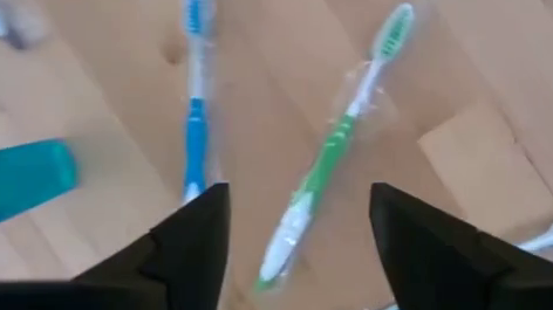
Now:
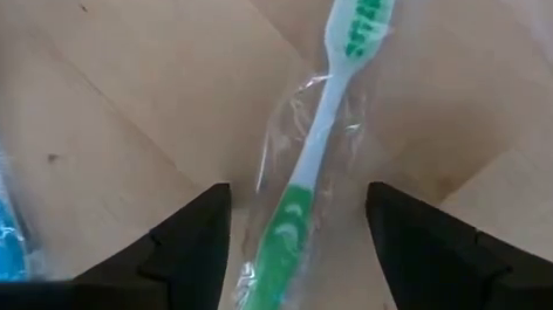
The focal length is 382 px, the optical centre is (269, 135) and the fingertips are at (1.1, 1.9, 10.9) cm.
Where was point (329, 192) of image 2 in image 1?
[363, 121]
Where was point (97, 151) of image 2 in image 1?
[253, 84]
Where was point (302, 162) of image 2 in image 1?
[353, 103]
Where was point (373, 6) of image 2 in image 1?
[396, 34]
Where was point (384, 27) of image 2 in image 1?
[400, 44]
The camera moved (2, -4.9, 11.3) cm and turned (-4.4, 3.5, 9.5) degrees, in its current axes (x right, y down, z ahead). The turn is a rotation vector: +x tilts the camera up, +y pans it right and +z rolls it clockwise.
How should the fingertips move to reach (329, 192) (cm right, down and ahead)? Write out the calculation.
Match in image 1: (363, 121)
Lens distortion: small
Without the rotation = (363, 121) rotated by (4.4, -3.5, -9.5) degrees = (333, 79)
Disparity in y = 79 - 192 = -113 px
Pixels from centre = 79 - 135 = -56 px
Depth = (focal length * move down - pixels from centre * move ahead) / disparity = (382 * (-4.9) - (-56) * 11.3) / (-113) = (-1871.8 - (-632.8)) / (-113) = -1239 / (-113) = 11.0 cm
Right of the camera = (x - centre x) * depth / focal length = (329 - 269) * 11.0 / 382 = 1.7 cm
Down from the camera = (y - centre y) * depth / focal length = (192 - 135) * 11.0 / 382 = 1.6 cm
From the fingertips = (right, down, depth) - fingertips = (1.7, 1.6, 11.0) - (1.1, 1.9, 10.9) = (0.6, -0.3, 0.1) cm
Between the fingers? yes
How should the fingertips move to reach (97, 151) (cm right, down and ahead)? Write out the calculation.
Match in image 1: (253, 84)
Lens distortion: small
Without the rotation = (253, 84) rotated by (4.4, -3.5, -9.5) degrees = (218, 59)
Disparity in x = 218 - 97 = 121 px
Pixels from centre = 218 - 269 = -51 px
Depth = (focal length * move right - pixels from centre * move ahead) / disparity = (382 * 2 - (-51) * 11.3) / 121 = (764 - (-576.3)) / 121 = 1340.3 / 121 = 11.1 cm
Right of the camera = (x - centre x) * depth / focal length = (97 - 269) * 11.1 / 382 = -5.0 cm
Down from the camera = (y - centre y) * depth / focal length = (151 - 135) * 11.1 / 382 = 0.5 cm
From the fingertips = (right, down, depth) - fingertips = (-5.0, 0.5, 11.1) - (1.1, 1.9, 10.9) = (-6.1, -1.4, 0.2) cm
Between the fingers? no
